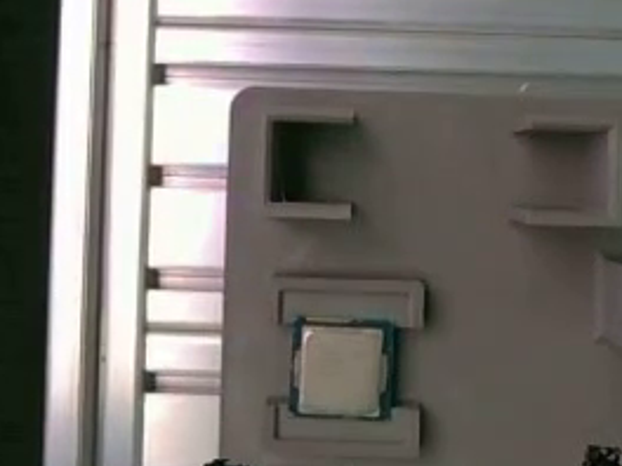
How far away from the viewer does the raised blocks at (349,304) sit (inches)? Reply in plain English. The camera is 13.9 in from the raised blocks at (349,304).
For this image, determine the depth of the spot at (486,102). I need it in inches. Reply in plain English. About 13.9 in.
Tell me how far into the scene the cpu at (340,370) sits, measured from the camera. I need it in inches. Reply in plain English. Maybe 13.7 in.
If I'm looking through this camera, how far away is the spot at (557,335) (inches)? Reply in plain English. Roughly 14.1 in from the viewpoint.
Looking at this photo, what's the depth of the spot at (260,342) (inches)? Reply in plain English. 14.3 in from the camera.
